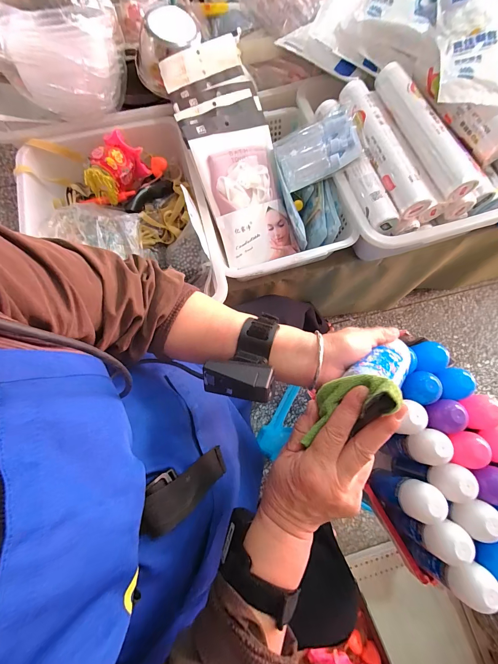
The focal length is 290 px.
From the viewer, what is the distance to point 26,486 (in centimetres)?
13.7

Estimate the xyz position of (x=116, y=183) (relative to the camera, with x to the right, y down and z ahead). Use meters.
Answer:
(-0.270, -0.302, 0.595)

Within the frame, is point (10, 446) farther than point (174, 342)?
No

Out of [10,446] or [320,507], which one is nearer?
[10,446]

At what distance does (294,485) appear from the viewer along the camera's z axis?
9.74 inches

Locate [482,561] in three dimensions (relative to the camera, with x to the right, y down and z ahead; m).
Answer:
(0.314, 0.308, 0.392)

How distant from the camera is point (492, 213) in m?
0.559

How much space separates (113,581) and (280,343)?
214mm

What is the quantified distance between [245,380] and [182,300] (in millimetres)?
110

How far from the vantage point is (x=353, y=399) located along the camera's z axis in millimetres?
237

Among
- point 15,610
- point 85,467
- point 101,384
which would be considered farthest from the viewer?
point 101,384

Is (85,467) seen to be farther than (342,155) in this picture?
No

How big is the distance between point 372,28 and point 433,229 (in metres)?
0.422

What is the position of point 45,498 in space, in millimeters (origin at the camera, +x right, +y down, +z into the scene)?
(-99, 81, 143)

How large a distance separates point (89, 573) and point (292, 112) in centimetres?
84.5

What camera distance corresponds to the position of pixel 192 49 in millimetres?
569

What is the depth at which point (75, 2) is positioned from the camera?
1.516 ft

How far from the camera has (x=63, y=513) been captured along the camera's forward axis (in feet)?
0.482

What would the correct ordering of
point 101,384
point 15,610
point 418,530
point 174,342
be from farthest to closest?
point 418,530, point 174,342, point 101,384, point 15,610

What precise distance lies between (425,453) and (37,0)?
3.713ft

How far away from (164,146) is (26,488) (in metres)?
0.753

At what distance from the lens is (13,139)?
2.020ft

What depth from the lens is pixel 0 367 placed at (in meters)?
0.154
